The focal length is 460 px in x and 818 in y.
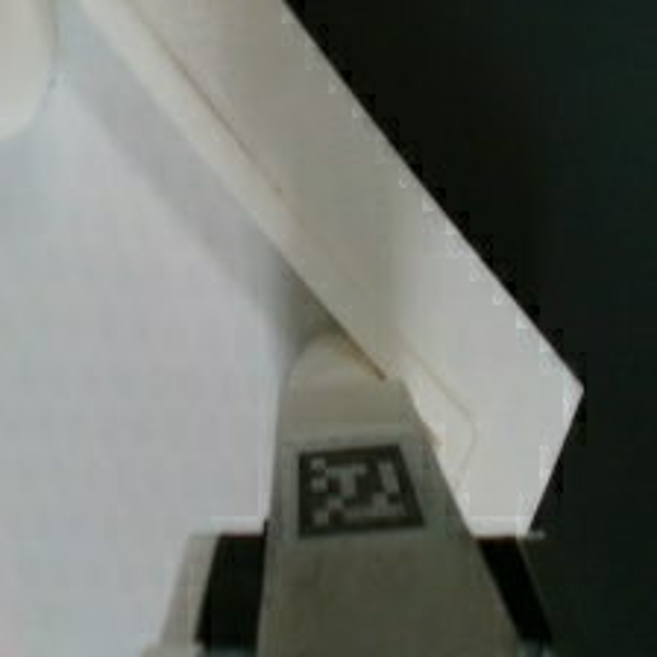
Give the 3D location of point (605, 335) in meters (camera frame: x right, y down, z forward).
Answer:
(0.086, 0.002, 0.147)

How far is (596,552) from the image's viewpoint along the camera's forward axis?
154mm

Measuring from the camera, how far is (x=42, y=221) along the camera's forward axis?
13.4 centimetres

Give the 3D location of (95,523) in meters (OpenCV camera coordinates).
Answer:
(-0.074, 0.035, 0.144)

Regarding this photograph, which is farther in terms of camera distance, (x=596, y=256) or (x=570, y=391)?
(x=596, y=256)

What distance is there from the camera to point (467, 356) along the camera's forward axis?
0.380 ft

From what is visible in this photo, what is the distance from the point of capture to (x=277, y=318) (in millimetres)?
140

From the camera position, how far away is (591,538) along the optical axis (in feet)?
0.503

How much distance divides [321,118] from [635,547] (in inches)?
5.22

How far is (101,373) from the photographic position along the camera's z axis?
5.49 inches

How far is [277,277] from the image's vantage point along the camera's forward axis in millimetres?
139

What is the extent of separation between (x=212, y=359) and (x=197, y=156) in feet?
0.111

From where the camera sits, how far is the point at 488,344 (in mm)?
116

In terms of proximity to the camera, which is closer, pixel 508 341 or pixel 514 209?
pixel 508 341

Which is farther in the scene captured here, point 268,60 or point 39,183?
point 39,183

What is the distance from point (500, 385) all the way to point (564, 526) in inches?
2.23

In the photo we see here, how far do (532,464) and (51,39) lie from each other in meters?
0.145

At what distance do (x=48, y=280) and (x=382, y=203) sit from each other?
0.325 feet

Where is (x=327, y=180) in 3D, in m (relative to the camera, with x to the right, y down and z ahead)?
(-0.002, -0.019, 0.110)

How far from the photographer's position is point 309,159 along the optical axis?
10.9cm

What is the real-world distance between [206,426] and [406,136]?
0.257ft
